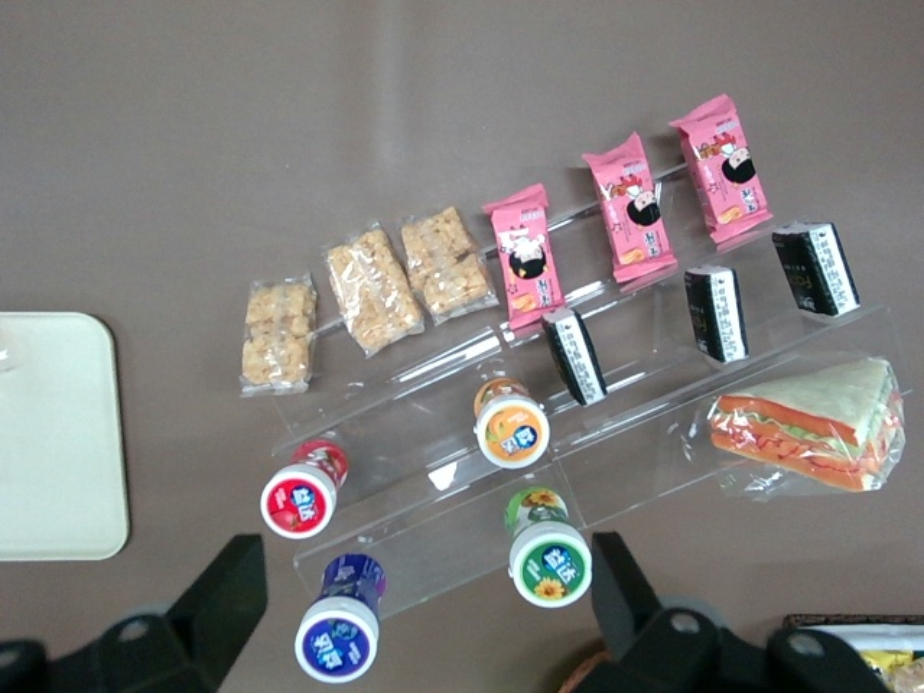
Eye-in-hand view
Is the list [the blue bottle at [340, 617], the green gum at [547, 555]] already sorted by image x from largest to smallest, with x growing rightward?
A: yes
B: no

B

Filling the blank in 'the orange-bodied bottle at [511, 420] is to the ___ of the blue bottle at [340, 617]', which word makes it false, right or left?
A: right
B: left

B

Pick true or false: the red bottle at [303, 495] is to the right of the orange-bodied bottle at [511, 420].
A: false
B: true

A

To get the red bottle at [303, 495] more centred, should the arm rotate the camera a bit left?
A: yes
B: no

A

